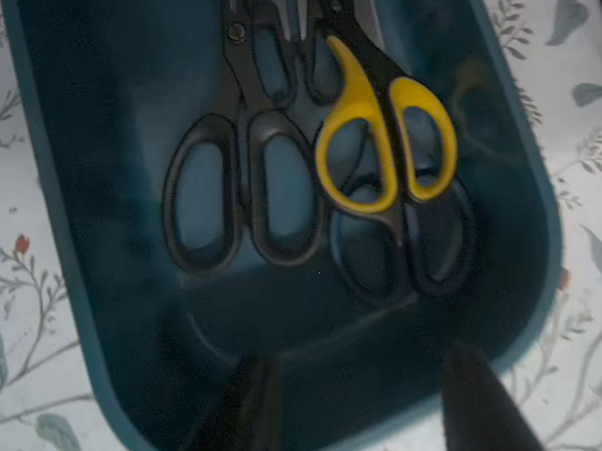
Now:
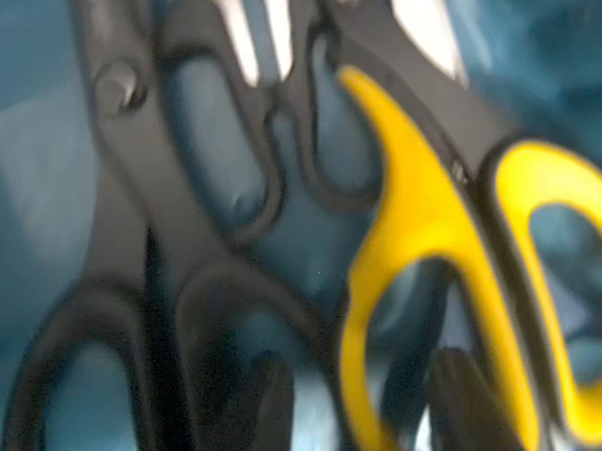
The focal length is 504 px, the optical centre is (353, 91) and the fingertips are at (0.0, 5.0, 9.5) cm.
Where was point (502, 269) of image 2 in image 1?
[389, 127]
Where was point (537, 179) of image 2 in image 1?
[408, 93]
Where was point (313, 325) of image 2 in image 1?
[305, 144]
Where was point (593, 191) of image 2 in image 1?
[432, 103]
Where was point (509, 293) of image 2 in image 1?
[391, 138]
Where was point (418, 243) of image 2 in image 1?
[355, 112]
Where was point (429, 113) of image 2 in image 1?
[366, 60]
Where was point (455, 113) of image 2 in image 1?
[378, 62]
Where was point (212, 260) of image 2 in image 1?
[266, 111]
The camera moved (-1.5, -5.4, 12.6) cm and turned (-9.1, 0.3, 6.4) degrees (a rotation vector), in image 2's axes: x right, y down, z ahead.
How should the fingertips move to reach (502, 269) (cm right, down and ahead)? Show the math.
Same point in image 1: (389, 127)
Lens distortion: small
Without the rotation = (389, 127) rotated by (9.1, -0.3, -6.4) degrees = (386, 43)
Disparity in y = 43 − 269 = -226 px
Pixels from centre = 43 − 91 = -48 px
Depth = (focal length × move down − pixels from centre × move ahead) ÷ disparity = (504 × (-5.4) − (-48) × 12.6) ÷ (-226) = (-2721.6 − (-604.8)) ÷ (-226) = -2116.8 ÷ (-226) = 9.4 cm
Right of the camera ≈ 2.8 cm
Down from the camera ≈ 3.1 cm
Offset = (right, down, depth) − fingertips = (2.8, 3.1, 9.4) − (0.0, 5.0, 9.5) = (2.8, -1.9, -0.1) cm
Is that point where the fingertips would close? maybe
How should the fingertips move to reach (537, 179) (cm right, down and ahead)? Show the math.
Same point in image 1: (408, 93)
Lens distortion: small
Without the rotation = (408, 93) rotated by (9.1, -0.3, -6.4) degrees = (401, 6)
Disparity in y = 6 − 179 = -173 px
Pixels from centre = 6 − 91 = -85 px
Depth = (focal length × move down − pixels from centre × move ahead) ÷ disparity = (504 × (-5.4) − (-85) × 12.6) ÷ (-173) = (-2721.6 − (-1071)) ÷ (-173) = -1650.6 ÷ (-173) = 9.5 cm
Right of the camera = (x − centre x) × depth ÷ focal length = (537 − 353) × 9.5 ÷ 504 = 3.5 cm
Down from the camera = (y − centre y) × depth ÷ focal length = (179 − 91) × 9.5 ÷ 504 = 1.7 cm
Offset = (right, down, depth) − fingertips = (3.5, 1.7, 9.5) − (0.0, 5.0, 9.5) = (3.5, -3.3, 0.0) cm
Is that point where the fingertips would close? no
